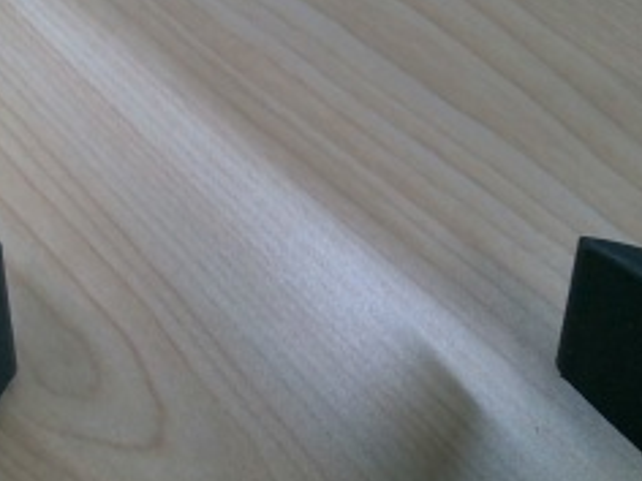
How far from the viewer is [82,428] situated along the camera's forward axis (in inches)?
4.13

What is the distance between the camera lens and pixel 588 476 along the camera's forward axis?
0.132 metres

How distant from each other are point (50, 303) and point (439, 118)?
0.107 metres

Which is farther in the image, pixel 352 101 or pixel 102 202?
pixel 352 101

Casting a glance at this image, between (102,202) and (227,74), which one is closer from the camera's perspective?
(102,202)

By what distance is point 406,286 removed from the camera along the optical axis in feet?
0.449

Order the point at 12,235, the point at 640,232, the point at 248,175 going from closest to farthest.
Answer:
1. the point at 12,235
2. the point at 248,175
3. the point at 640,232

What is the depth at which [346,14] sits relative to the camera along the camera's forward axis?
0.543 feet

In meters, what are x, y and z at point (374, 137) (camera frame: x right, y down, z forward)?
(0.013, -0.026, 0.151)

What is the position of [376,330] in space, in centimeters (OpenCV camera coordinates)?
(1.1, 1.9, 13.1)

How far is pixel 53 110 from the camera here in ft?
0.417

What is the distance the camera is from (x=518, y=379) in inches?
5.36

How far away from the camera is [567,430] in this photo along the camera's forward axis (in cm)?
13.5

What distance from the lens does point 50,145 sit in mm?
124

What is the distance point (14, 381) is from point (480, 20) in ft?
0.514

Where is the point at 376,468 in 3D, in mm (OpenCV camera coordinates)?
(10, 44, 119)

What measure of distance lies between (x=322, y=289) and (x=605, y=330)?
55 millimetres

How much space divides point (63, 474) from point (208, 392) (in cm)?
3.0

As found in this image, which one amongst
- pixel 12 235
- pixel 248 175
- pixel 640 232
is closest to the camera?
pixel 12 235

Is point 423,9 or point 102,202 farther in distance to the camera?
point 423,9

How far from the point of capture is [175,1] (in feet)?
0.492

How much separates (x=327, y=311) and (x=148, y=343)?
0.126ft

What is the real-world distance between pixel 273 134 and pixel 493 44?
0.249 feet
